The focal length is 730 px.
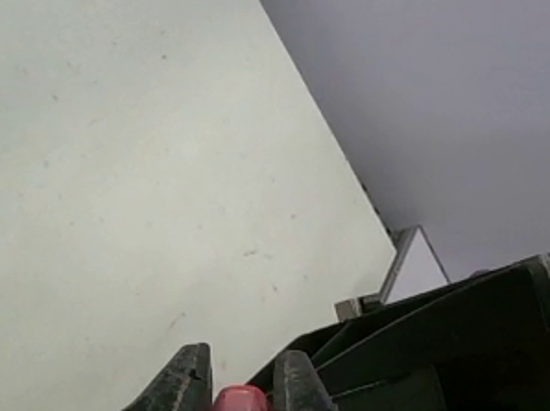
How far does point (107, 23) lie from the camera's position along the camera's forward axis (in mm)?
520

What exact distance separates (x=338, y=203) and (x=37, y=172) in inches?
14.23

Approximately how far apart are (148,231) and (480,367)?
0.974 feet

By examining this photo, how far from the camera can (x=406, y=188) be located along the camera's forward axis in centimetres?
82.2

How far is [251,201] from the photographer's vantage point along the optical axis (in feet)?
1.950

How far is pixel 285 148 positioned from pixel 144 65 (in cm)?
17.3

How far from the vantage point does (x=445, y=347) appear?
0.696ft

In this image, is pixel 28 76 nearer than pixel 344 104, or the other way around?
pixel 28 76

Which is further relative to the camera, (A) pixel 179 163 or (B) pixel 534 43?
(B) pixel 534 43

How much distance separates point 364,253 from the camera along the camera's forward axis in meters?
0.734

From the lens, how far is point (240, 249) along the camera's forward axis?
0.560 metres

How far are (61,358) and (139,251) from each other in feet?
0.328

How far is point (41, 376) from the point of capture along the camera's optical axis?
37.3 centimetres

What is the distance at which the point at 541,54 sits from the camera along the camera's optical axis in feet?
2.327

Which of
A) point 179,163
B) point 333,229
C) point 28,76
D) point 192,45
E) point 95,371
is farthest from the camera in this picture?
point 333,229

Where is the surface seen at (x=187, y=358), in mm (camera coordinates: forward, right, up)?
(137, -17, -29)

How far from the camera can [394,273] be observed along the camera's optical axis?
30.16 inches

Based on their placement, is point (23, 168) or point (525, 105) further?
point (525, 105)

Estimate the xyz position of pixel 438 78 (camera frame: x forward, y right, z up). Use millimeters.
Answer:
(754, 166, 127)

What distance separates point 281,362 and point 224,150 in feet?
1.505

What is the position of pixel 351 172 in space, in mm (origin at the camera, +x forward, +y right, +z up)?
(770, 80, 33)

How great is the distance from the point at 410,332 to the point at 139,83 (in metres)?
0.359

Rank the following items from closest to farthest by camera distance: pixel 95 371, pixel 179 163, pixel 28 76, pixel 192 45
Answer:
pixel 95 371 < pixel 28 76 < pixel 179 163 < pixel 192 45
